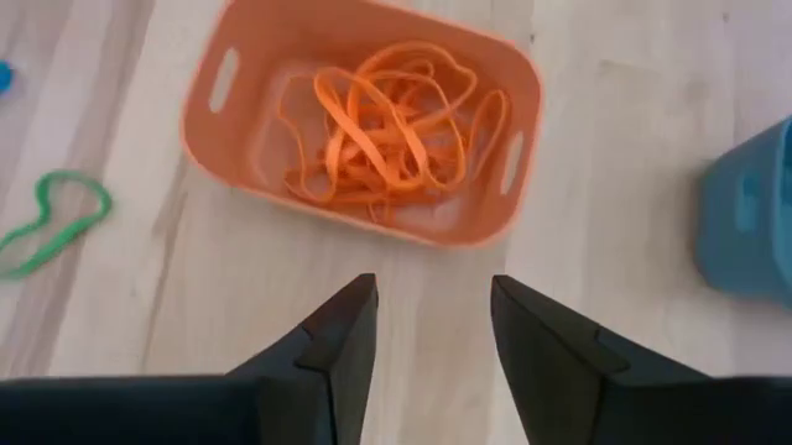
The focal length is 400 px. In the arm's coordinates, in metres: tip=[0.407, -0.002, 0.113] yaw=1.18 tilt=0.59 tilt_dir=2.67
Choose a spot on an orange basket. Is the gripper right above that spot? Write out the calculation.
Orange basket: pixel (359, 118)
Where the gripper would land: (405, 305)
Error right in the image ≈ -0.027 m
Error up in the image ≈ 0.097 m
Image right, in the arm's axes = (cos(yaw), sin(yaw)) = (cos(1.18), sin(1.18)) = (0.381, 0.925)
Image up, in the arm's axes = (-sin(yaw), cos(yaw)) = (-0.925, 0.381)
Move = error right · image right + error up · image up = -0.027 · (0.381, 0.925) + 0.097 · (-0.925, 0.381) = (-0.100, 0.012) m
Target = tip + move = (0.407, -0.002) + (-0.100, 0.012) = (0.307, 0.010) m
Length of the move = √((-0.100)² + 0.012²) = 0.101 m
Lined up (within 0.02 m)? 0.101 ≥ 0.02, so no
